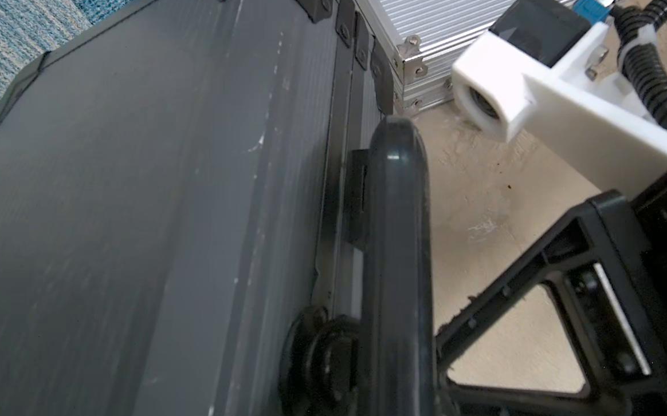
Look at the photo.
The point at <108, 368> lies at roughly 11 centimetres from the camera.
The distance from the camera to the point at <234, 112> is 12 centimetres.
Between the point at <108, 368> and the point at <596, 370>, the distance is 13 centimetres.
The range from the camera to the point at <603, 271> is 9 centimetres.
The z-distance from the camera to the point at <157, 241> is 11 centimetres.
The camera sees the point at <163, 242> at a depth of 11 centimetres.
